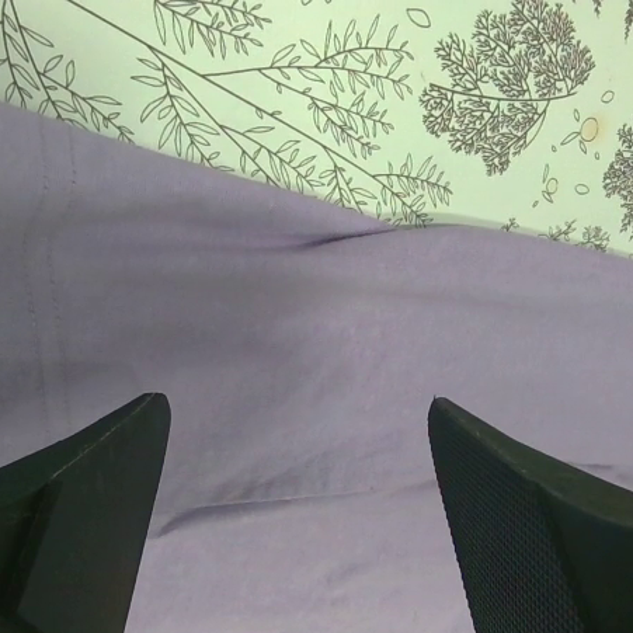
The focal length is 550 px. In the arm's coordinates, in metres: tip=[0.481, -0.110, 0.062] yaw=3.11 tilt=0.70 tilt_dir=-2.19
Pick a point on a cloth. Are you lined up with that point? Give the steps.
Cloth: at (83, 272)
Going straight down, the gripper lands at: (243, 360)
Error right in the image: about -0.047 m
Error up in the image: about 0.034 m
Image right, in the arm's axes = (cos(yaw), sin(yaw)) = (cos(3.11), sin(3.11)) = (-1.000, 0.032)
Image up, in the arm's axes = (-sin(yaw), cos(yaw)) = (-0.032, -1.000)
Move = error right * image right + error up * image up = -0.047 * (-1.000, 0.032) + 0.034 * (-0.032, -1.000) = (0.046, -0.036) m
New position = tip + move = (0.481, -0.110) + (0.046, -0.036) = (0.527, -0.146) m
Length of the move = sqrt(0.046^2 + (-0.036)^2) = 0.058 m
Lined up (within 0.02 m)? 0.058 >= 0.02, so no
